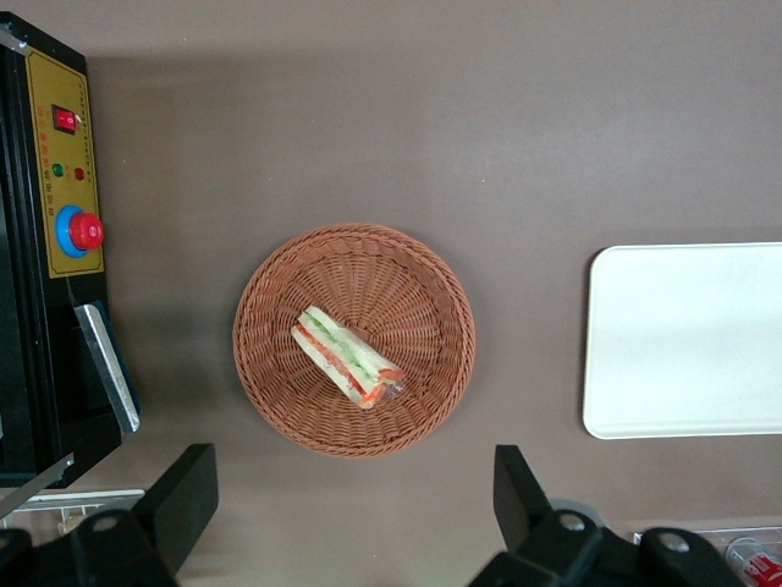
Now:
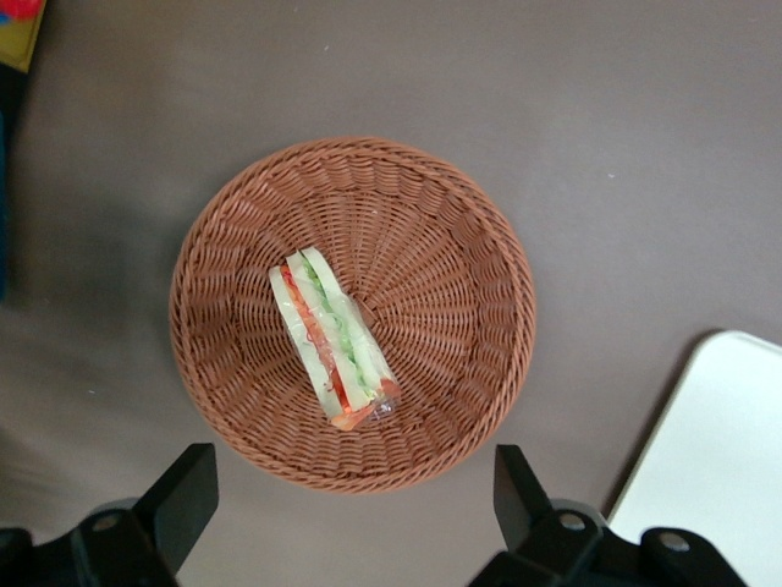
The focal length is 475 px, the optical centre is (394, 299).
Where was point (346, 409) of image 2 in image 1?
[365, 395]
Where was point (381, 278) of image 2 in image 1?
[361, 307]
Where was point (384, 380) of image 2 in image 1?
[382, 370]
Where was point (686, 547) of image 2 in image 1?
on the gripper
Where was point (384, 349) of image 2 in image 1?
[382, 350]
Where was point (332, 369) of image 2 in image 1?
[348, 375]
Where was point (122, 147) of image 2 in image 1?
[171, 290]
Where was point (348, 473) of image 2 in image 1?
[391, 438]
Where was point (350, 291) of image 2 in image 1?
[345, 323]
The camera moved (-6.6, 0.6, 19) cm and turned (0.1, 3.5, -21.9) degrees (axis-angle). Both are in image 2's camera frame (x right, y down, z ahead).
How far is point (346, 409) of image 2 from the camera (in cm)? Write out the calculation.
In image 1: (365, 395)
Lens distortion: small
Corrected for the turn = (365, 395) rotated by (-0.1, -3.5, 21.9) degrees = (302, 373)
Shift in x = 302 − 346 = -44 px
Pixels from centre = 302 − 394 = -92 px
Depth = (focal length × move right − pixels from centre × move ahead) / shift = (475 × (-6.6) − (-92) × 19) / (-44) = (-3135 − (-1748)) / (-44) = -1387 / (-44) = 31.5 cm
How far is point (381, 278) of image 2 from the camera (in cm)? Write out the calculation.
In image 1: (361, 307)
Lens distortion: small
Corrected for the turn = (361, 307) rotated by (-0.1, -3.5, 21.9) degrees = (332, 289)
Shift in x = 332 − 381 = -49 px
Pixels from centre = 332 − 394 = -62 px
Depth = (focal length × move right − pixels from centre × move ahead) / shift = (475 × (-6.6) − (-62) × 19) / (-49) = (-3135 − (-1178)) / (-49) = -1957 / (-49) = 39.9 cm
